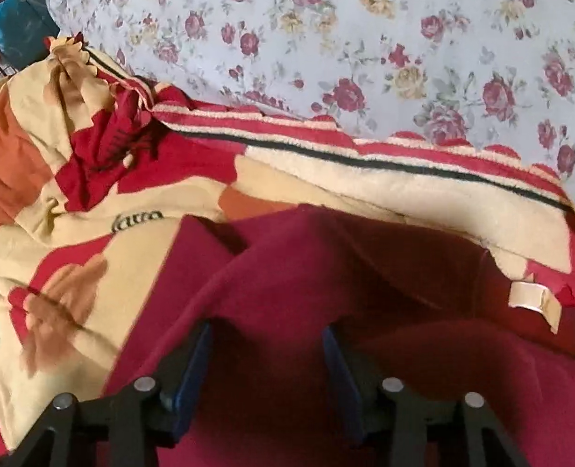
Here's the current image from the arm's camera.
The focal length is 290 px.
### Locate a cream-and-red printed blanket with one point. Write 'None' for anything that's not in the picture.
45,236

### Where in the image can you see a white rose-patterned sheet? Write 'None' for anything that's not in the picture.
372,30

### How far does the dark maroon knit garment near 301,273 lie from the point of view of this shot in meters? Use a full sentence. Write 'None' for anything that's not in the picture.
The distance between the lens and the dark maroon knit garment near 301,273 is 0.129m.

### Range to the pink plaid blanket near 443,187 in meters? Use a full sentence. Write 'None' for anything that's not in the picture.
None

